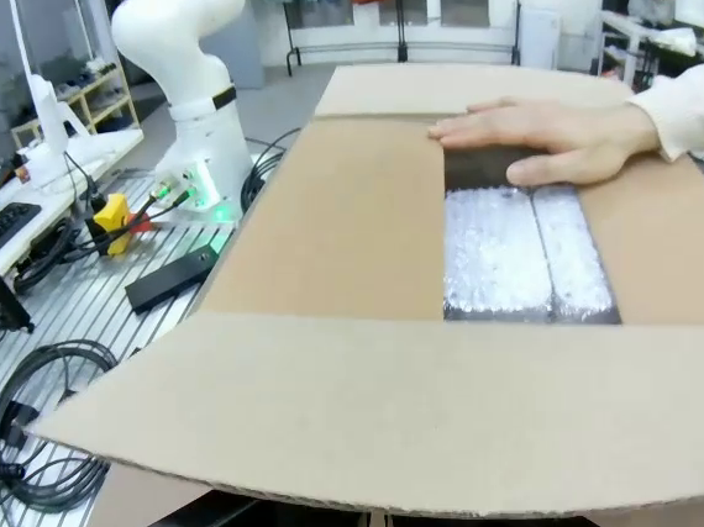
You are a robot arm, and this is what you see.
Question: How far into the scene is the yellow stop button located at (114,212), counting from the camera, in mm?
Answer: 679 mm

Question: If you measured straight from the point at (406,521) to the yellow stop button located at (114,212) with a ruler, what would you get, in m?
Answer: 0.737 m

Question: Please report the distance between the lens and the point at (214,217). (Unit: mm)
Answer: 735 mm

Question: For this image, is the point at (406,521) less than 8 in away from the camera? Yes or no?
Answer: yes

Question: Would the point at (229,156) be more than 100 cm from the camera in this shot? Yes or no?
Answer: no

